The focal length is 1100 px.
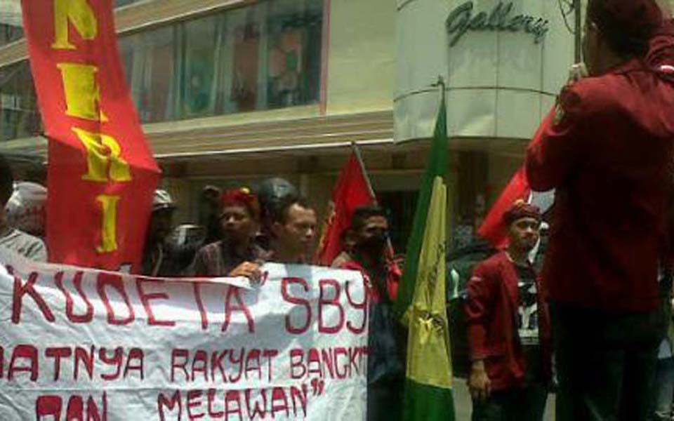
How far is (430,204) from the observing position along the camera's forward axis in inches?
189

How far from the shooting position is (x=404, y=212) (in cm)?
2006

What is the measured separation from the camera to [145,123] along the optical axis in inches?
1018

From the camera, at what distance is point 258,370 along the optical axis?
14.6 feet

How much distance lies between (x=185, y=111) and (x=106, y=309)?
20.8 meters

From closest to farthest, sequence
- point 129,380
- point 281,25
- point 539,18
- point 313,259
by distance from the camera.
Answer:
point 129,380
point 313,259
point 539,18
point 281,25

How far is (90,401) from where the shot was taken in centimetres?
398

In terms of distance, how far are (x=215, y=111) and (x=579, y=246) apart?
68.3ft

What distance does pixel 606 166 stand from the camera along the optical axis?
3.09 meters

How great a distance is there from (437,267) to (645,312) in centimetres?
168

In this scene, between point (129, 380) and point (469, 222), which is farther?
point (469, 222)

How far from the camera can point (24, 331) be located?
3.90 metres

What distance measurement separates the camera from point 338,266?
498 cm

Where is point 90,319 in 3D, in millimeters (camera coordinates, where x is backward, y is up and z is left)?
(-4035, -400, 904)

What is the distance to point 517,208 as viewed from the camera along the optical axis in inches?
219

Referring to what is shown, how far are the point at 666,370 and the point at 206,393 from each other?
4023 millimetres

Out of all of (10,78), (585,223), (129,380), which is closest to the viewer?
(585,223)

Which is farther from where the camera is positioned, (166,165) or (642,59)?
(166,165)

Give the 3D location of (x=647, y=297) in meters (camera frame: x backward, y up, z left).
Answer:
(-3.16, -0.25, -0.89)

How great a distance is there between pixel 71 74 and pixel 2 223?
0.82 meters

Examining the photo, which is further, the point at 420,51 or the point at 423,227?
the point at 420,51

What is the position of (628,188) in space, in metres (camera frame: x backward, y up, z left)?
(-3.12, 0.06, -0.83)

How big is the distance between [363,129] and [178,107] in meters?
6.65
